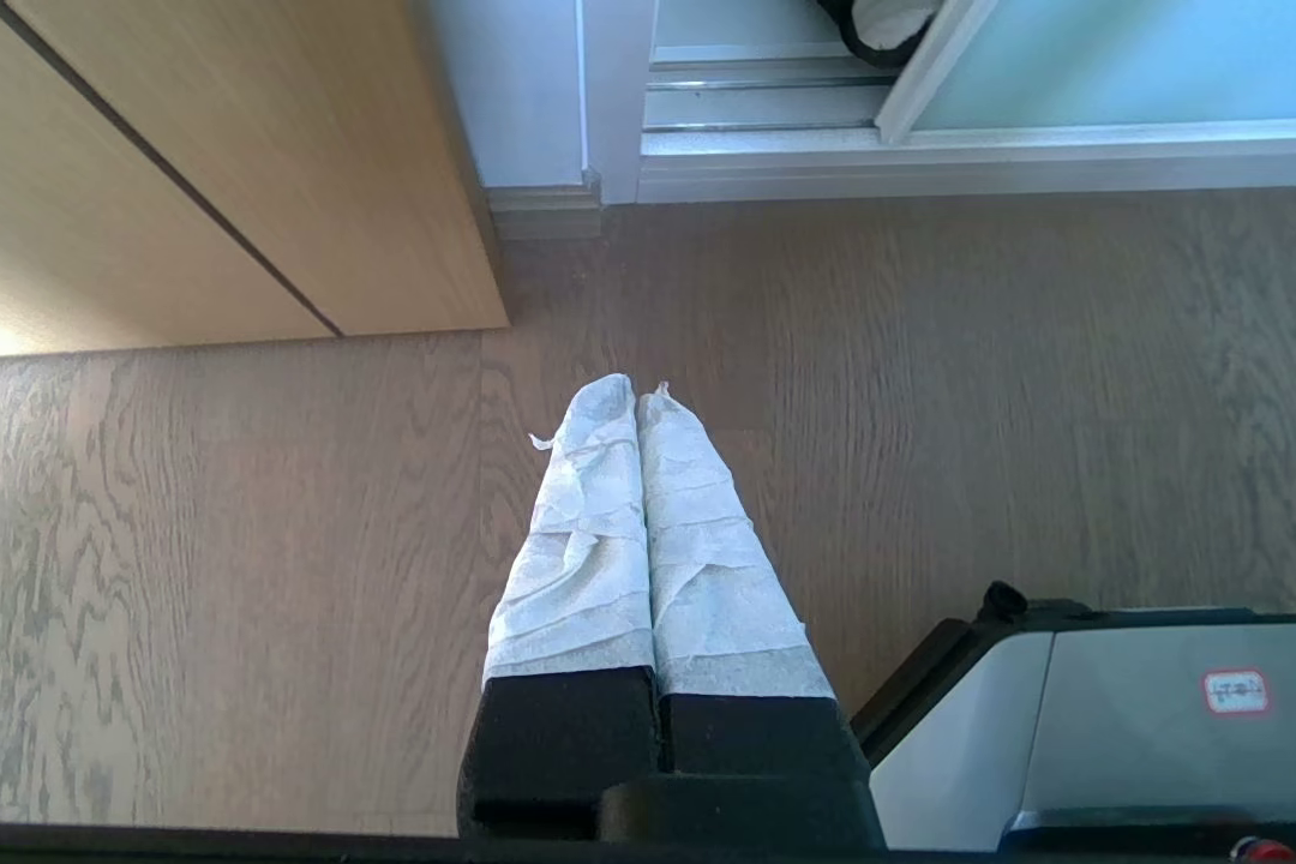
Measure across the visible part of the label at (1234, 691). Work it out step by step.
Actual span ≈ 3.3 cm
Endpoints: (1205, 693), (1266, 690)
Span in pixels = sqrt((1266 - 1205)^2 + (693 - 690)^2) = 61 px
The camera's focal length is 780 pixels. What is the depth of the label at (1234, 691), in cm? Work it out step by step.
Depth = focal length * actual span / span in pixels = 780 * 3.3 / 61 = 42.2 cm
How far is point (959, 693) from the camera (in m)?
0.445
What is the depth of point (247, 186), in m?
0.459
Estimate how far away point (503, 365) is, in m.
0.760
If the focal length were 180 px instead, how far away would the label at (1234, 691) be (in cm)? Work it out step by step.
Depth = focal length * actual span / span in pixels = 180 * 3.3 / 61 = 9.7 cm
